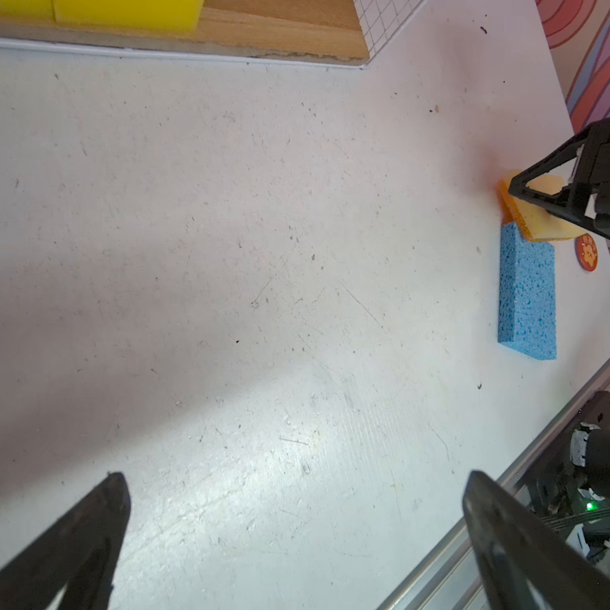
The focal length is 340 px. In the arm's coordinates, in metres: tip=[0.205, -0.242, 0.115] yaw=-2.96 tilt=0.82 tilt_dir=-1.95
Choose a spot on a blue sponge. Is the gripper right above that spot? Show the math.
Blue sponge: at (527, 272)
Spot straight below the gripper: (193, 438)
Gap right in the picture ~ 0.323 m
Gap up in the picture ~ 0.126 m
Picture right, in the arm's axes = (cos(yaw), sin(yaw)) = (cos(-2.96), sin(-2.96)) = (-0.984, -0.181)
Picture up, in the arm's axes = (-sin(yaw), cos(yaw)) = (0.181, -0.984)
Move = gap right * picture right + gap up * picture up = 0.323 * (-0.984, -0.181) + 0.126 * (0.181, -0.984) = (-0.295, -0.182) m
New position = tip + move = (0.205, -0.242) + (-0.295, -0.182) = (-0.090, -0.424) m
Distance to move = sqrt((-0.295)**2 + (-0.182)**2) = 0.347 m
Lined up (within 0.02 m)? 0.347 >= 0.02, so no
